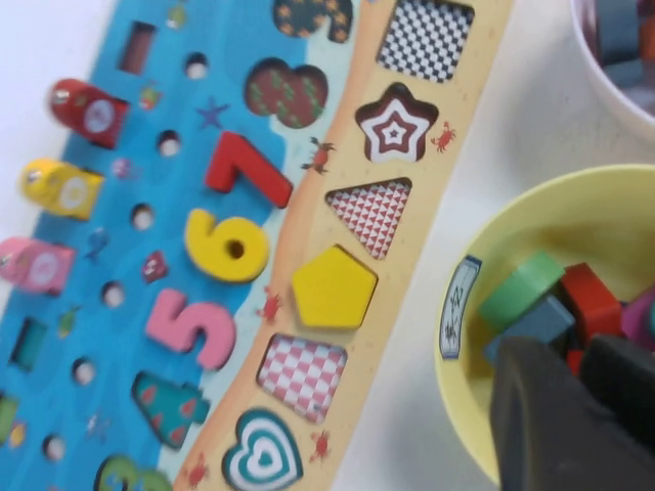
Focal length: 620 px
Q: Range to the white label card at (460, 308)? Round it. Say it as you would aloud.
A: twenty-three centimetres
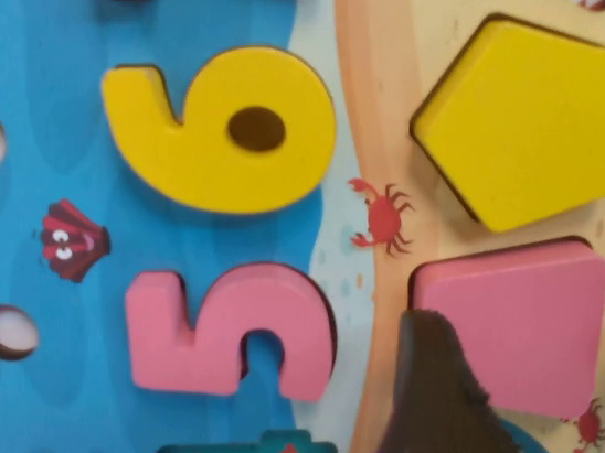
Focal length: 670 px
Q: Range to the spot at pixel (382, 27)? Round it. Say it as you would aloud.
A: twelve centimetres
